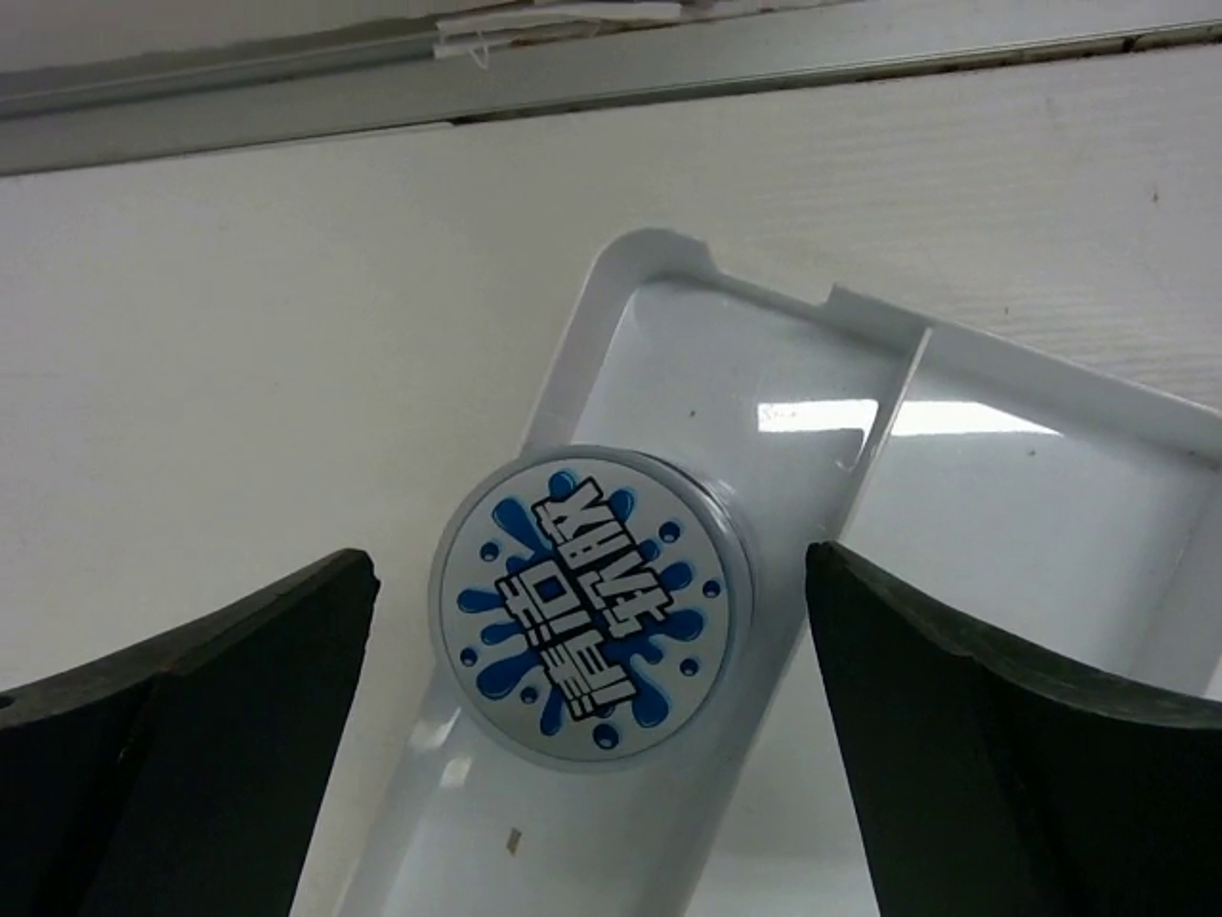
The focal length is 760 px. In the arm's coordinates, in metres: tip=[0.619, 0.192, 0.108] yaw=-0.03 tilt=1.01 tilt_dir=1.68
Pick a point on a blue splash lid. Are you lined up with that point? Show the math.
Blue splash lid: pixel (590, 635)
Where the gripper would land, going straight down: (588, 561)
Offset right in the picture ≈ 0.000 m
Offset up in the picture ≈ -0.014 m
Picture right, in the arm's axes = (cos(yaw), sin(yaw)) = (cos(-0.03), sin(-0.03)) = (1.000, -0.030)
Picture up, in the arm's axes = (-sin(yaw), cos(yaw)) = (0.030, 1.000)
Move = offset right · picture right + offset up · picture up = 0.000 · (1.000, -0.030) + (-0.014) · (0.030, 1.000) = (0.000, -0.014) m
Target = tip + move = (0.619, 0.192) + (0.000, -0.014) = (0.619, 0.178) m
Distance to move = √(0.000² + (-0.014)²) = 0.014 m
Lined up (within 0.02 m)? 0.014 < 0.02, so yes
